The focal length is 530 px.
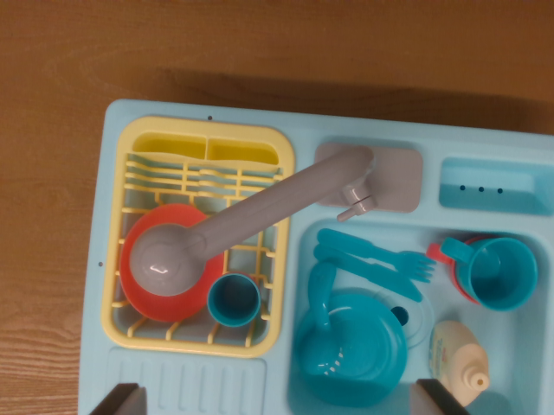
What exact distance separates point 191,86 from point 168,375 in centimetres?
27.8

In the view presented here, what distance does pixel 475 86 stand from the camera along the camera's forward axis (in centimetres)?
52.0

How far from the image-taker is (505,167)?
1.454ft

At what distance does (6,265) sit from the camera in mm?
529

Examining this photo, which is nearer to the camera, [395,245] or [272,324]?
[272,324]

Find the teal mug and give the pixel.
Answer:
[495,272]

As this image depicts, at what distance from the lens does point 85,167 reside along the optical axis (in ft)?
1.742

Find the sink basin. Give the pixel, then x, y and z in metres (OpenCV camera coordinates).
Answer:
(519,363), at (0.205, 0.129, 0.457)

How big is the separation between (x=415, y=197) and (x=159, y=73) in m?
0.287

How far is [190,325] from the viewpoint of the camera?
0.438 m

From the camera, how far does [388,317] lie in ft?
1.539

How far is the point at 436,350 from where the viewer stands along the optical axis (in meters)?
0.447

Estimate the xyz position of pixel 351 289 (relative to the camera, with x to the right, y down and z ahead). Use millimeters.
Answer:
(64, 69, 481)

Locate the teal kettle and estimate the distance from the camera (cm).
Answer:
(351, 355), 47.2 cm

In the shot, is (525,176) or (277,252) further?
(525,176)

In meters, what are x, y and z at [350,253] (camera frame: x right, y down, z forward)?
(0.063, 0.037, 0.479)

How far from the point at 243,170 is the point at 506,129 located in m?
0.264

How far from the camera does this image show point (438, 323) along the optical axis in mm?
471

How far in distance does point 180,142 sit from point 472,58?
29.7 centimetres

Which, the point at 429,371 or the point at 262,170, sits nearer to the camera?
the point at 262,170
